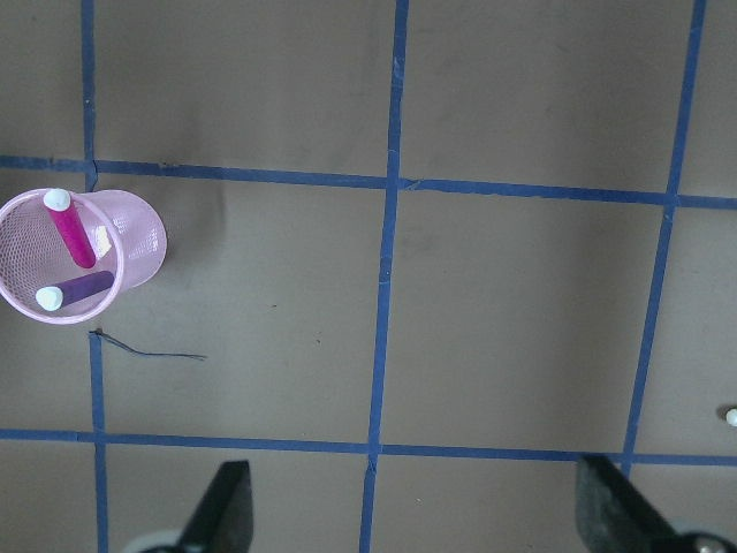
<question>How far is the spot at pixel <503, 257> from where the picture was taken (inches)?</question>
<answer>It's about 18.3 inches away.</answer>
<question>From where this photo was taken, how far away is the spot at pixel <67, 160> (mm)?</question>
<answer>436 millimeters.</answer>
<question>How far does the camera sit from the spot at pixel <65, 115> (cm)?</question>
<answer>43.0 centimeters, roughly.</answer>
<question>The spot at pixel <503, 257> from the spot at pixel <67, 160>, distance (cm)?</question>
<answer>roughly 37.5 centimeters</answer>
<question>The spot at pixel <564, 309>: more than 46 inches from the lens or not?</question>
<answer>no</answer>
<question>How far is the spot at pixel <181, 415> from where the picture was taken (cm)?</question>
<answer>48.2 centimeters, roughly.</answer>
